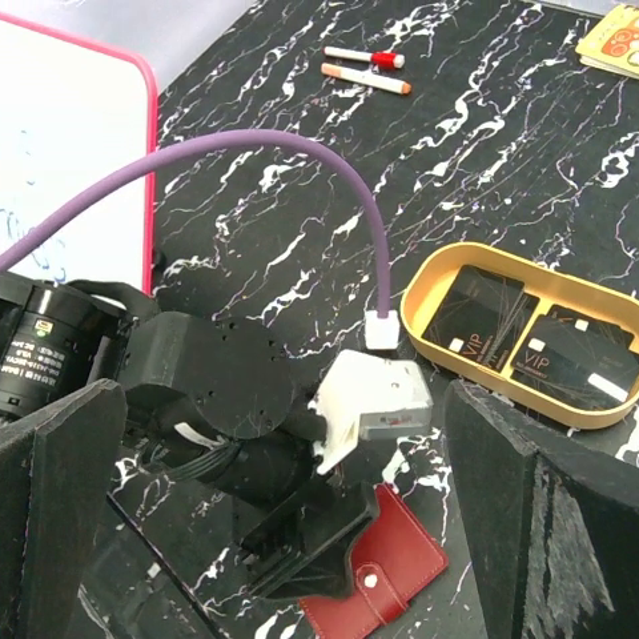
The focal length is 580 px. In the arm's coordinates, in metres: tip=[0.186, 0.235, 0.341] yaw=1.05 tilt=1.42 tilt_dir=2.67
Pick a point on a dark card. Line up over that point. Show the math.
Dark card: pixel (485, 312)
Spot straight below the gripper: (437, 567)
Offset right in the picture ≈ 0.065 m
Offset up in the picture ≈ 0.193 m
Picture right, in the arm's axes = (cos(yaw), sin(yaw)) = (cos(1.05), sin(1.05)) = (0.498, 0.867)
Picture up, in the arm's axes = (-sin(yaw), cos(yaw)) = (-0.867, 0.498)
Move = offset right × picture right + offset up × picture up = 0.065 × (0.498, 0.867) + 0.193 × (-0.867, 0.498) = (-0.135, 0.152) m
New position = tip + move = (0.186, 0.235) + (-0.135, 0.152) = (0.051, 0.387) m
Distance to move = √((-0.135)² + 0.152²) = 0.203 m
Lined up before moving (within 0.02 m)? 0.203 ≥ 0.02, so no
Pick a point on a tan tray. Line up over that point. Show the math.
Tan tray: pixel (606, 305)
Spot straight below the gripper: (437, 567)
Offset right in the picture ≈ 0.155 m
Offset up in the picture ≈ 0.181 m
Picture right, in the arm's axes = (cos(yaw), sin(yaw)) = (cos(1.05), sin(1.05)) = (0.498, 0.867)
Picture up, in the arm's axes = (-sin(yaw), cos(yaw)) = (-0.867, 0.498)
Move = offset right × picture right + offset up × picture up = 0.155 × (0.498, 0.867) + 0.181 × (-0.867, 0.498) = (-0.080, 0.225) m
New position = tip + move = (0.186, 0.235) + (-0.080, 0.225) = (0.106, 0.460) m
Distance to move = √((-0.080)² + 0.225²) = 0.239 m
Lined up before moving (within 0.02 m)? 0.239 ≥ 0.02, so no
